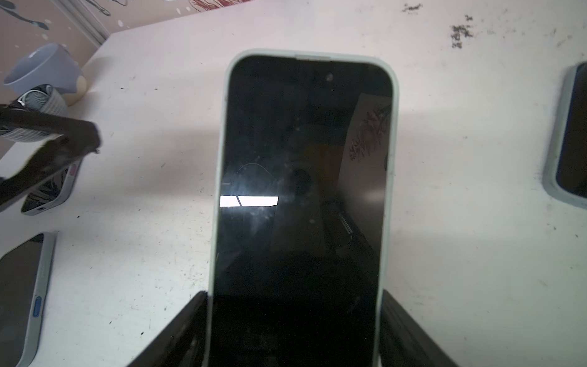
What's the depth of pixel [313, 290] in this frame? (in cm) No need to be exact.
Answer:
About 9 centimeters.
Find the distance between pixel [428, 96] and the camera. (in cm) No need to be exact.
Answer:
Roughly 24 centimeters from the viewpoint.
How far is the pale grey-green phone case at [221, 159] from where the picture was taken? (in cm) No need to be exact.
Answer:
9 centimeters or so.
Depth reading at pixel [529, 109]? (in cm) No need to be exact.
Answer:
Close to 21 centimeters.
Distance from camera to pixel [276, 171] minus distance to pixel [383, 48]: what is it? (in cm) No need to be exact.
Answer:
Just about -21 centimeters.
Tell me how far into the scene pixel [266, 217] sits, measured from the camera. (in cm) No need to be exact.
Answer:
The camera is 9 centimeters from pixel [266, 217].
